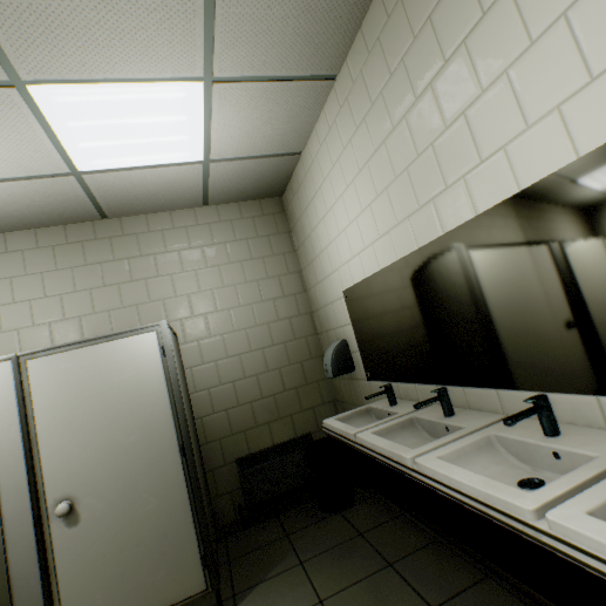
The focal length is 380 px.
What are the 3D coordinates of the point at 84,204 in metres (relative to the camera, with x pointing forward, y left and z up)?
(3.50, 2.00, 0.92)

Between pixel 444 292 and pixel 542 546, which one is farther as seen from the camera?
pixel 444 292

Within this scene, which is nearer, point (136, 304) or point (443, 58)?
point (443, 58)

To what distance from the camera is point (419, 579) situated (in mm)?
2378

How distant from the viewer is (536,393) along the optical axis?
1587mm

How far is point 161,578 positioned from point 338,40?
11.7 ft

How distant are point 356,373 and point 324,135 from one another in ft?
6.88

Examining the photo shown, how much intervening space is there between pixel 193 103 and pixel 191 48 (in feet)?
1.54

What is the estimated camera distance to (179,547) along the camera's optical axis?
102 inches

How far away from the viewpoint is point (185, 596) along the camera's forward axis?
8.43 ft

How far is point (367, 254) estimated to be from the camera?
9.00 ft

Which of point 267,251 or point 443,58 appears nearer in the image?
point 443,58

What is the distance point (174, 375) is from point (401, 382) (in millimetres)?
1614

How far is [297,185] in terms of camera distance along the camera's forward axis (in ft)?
12.7

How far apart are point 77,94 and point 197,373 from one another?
2.61 metres

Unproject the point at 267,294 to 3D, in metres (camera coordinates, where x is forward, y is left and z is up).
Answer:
(4.23, 0.38, 0.11)

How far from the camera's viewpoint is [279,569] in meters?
2.95

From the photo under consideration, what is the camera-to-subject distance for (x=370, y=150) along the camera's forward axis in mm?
2360

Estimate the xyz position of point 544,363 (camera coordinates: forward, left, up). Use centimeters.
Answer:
(151, -99, -24)

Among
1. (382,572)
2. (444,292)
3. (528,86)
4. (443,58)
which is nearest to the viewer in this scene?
(528,86)

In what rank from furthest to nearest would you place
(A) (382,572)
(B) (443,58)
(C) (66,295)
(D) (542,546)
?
(C) (66,295)
(A) (382,572)
(B) (443,58)
(D) (542,546)

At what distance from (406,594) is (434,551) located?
0.41m

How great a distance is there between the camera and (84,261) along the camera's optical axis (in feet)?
12.6
